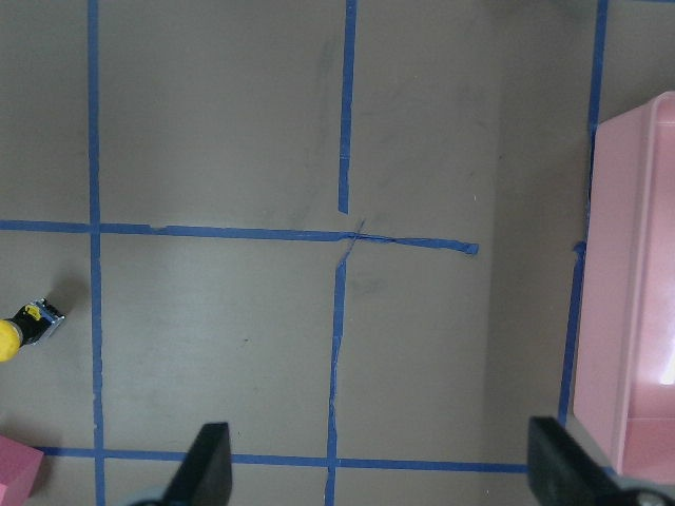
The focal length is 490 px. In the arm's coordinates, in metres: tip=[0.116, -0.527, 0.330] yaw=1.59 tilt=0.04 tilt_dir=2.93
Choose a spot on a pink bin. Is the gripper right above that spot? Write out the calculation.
Pink bin: pixel (624, 390)
Going straight down, the gripper lands at: (351, 292)
Error right in the picture: about 0.220 m
Error up in the picture: about -0.072 m
Picture right, in the arm's axes = (cos(yaw), sin(yaw)) = (cos(1.59), sin(1.59)) = (-0.019, 1.000)
Picture up, in the arm's axes = (-sin(yaw), cos(yaw)) = (-1.000, -0.019)
Move = error right * picture right + error up * picture up = 0.220 * (-0.019, 1.000) + (-0.072) * (-1.000, -0.019) = (0.068, 0.221) m
Target = tip + move = (0.116, -0.527) + (0.068, 0.221) = (0.184, -0.306) m
Distance to move = sqrt(0.068^2 + 0.221^2) = 0.231 m
Lined up (within 0.02 m)? 0.231 >= 0.02, so no
